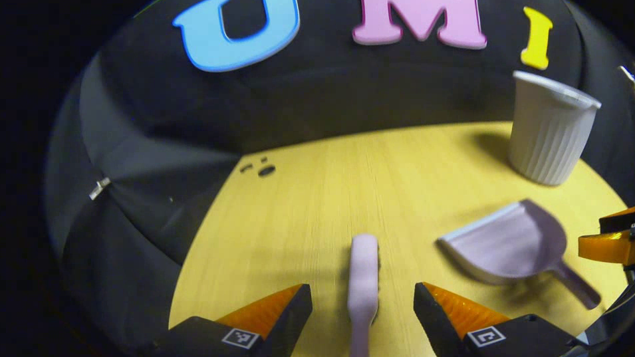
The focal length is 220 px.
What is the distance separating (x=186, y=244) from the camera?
55.0cm

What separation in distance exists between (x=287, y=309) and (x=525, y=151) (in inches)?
19.98

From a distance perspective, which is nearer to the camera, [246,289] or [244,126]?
[246,289]

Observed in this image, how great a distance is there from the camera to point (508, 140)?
0.450m

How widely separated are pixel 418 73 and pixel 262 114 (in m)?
0.467

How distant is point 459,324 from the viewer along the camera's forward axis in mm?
63

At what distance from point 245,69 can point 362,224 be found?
0.526m

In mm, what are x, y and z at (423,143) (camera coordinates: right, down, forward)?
(294, -117, 542)

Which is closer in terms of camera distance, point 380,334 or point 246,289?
point 380,334

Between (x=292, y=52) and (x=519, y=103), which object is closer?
(x=519, y=103)

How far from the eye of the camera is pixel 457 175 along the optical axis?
0.395 m

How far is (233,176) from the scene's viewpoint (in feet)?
2.210

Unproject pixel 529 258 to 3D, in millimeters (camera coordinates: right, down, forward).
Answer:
(322, 138, 180)

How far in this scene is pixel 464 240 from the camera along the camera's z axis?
0.262 m

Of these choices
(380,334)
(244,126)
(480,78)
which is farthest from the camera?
(244,126)

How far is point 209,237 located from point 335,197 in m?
0.321

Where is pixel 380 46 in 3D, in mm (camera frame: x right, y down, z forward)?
(138, -385, 426)

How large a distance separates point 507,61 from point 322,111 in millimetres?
607

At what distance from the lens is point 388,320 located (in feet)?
0.676

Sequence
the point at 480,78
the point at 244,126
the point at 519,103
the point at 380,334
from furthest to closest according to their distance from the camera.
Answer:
the point at 244,126 > the point at 480,78 > the point at 519,103 > the point at 380,334

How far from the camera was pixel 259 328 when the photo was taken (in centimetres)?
7.8

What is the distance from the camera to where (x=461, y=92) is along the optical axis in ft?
1.547

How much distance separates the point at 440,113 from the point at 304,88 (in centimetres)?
41.1
